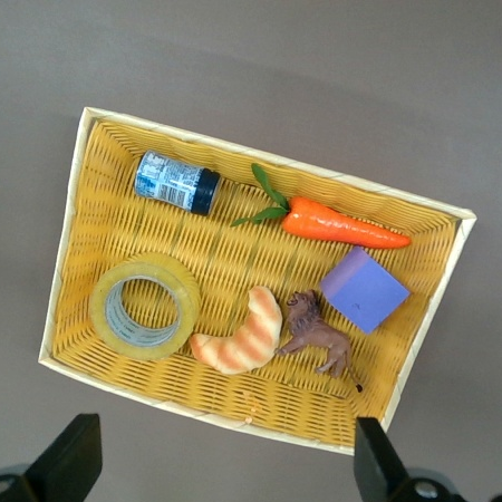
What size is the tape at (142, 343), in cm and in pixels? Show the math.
Real size: about 11.7 cm
Opposite edges: (98, 331), (197, 286)
Apparent size = sqrt((197 - 98)^2 + (331 - 286)^2) = 109 px
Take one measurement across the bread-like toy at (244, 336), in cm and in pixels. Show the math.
Real size: about 10.6 cm
Opposite edges: (209, 365), (279, 309)
Apparent size = sqrt((279 - 209)^2 + (365 - 309)^2) = 90 px
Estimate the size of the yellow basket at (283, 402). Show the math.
Real size: about 37.9 cm
Opposite edges: (61, 239), (422, 338)
Apparent size = sqrt((422 - 61)^2 + (338 - 239)^2) = 374 px
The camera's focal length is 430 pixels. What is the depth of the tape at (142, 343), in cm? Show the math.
Distance = focal length * real size / apparent size = 430 * 11.7 / 109 = 46.2 cm
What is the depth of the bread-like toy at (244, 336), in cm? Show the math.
Distance = focal length * real size / apparent size = 430 * 10.6 / 90 = 50.6 cm
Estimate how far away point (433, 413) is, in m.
0.531
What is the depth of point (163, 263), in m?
0.478
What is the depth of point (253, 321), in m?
0.481
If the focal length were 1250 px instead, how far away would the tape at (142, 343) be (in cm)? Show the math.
Distance = focal length * real size / apparent size = 1250 * 11.7 / 109 = 134.2 cm
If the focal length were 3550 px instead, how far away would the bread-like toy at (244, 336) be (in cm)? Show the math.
Distance = focal length * real size / apparent size = 3550 * 10.6 / 90 = 418.1 cm
